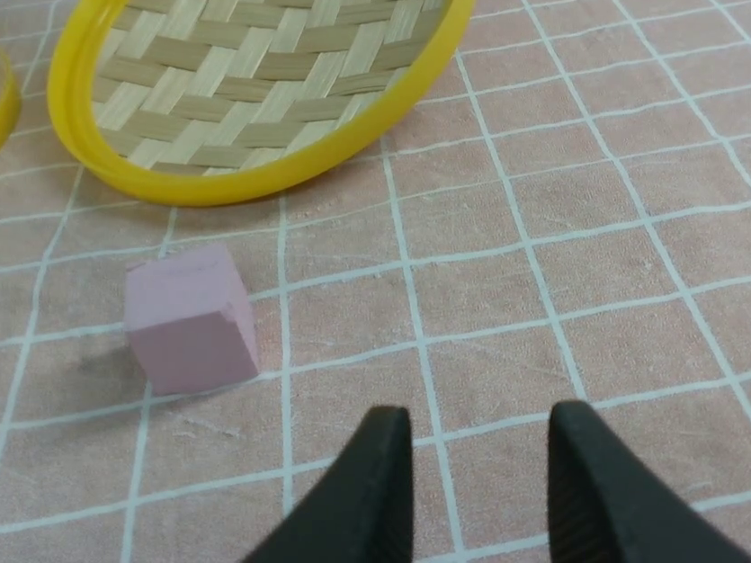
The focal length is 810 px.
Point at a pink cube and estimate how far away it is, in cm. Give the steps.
Location: (189, 323)
Edges: (171, 256), (208, 390)
Apparent size = √((208 − 171)² + (390 − 256)²) = 139 px
Real size ≈ 4.8 cm
Depth = focal length × real size / apparent size = 810 × 4.8 / 139 = 28.0 cm
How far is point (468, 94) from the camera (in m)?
0.407
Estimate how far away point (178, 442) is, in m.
0.270
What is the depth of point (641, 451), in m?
0.248
